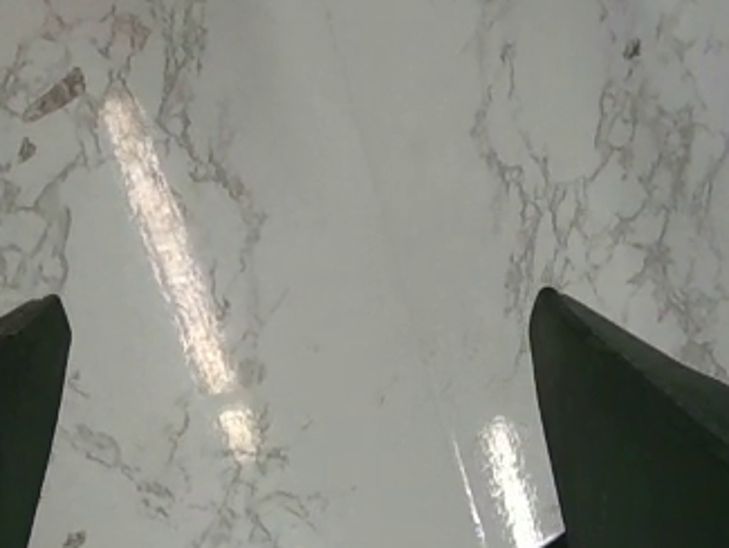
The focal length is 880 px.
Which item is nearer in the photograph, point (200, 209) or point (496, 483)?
point (200, 209)

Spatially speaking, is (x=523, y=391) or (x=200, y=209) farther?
(x=523, y=391)

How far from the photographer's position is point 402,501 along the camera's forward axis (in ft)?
1.37

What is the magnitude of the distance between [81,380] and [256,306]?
0.244 feet

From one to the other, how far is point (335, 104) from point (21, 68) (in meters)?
0.12

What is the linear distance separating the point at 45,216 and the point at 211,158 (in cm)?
6.6

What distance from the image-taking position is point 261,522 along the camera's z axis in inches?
14.94

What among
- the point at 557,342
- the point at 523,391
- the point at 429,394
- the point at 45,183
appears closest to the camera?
the point at 557,342

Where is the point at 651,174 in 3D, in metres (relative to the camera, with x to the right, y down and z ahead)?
(0.148, -0.052, 0.463)

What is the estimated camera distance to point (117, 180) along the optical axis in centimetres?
31.5

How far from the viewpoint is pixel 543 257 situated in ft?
1.43

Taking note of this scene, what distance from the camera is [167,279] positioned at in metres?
0.33

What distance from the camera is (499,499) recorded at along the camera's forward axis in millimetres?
451

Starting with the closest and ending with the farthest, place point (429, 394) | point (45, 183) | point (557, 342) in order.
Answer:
point (557, 342) → point (45, 183) → point (429, 394)

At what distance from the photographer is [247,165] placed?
1.120 feet

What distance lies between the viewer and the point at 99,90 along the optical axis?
0.30 meters

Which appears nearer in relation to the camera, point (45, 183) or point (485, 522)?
point (45, 183)

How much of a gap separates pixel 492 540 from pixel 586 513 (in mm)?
346

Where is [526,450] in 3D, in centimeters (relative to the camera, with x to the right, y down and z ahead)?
(8.0, 8.7, 45.4)

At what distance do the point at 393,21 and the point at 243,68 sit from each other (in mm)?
71

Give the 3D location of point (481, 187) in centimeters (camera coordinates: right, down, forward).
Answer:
(5.3, -4.0, 40.5)

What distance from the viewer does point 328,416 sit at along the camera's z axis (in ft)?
1.27

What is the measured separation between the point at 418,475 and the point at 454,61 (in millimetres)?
190
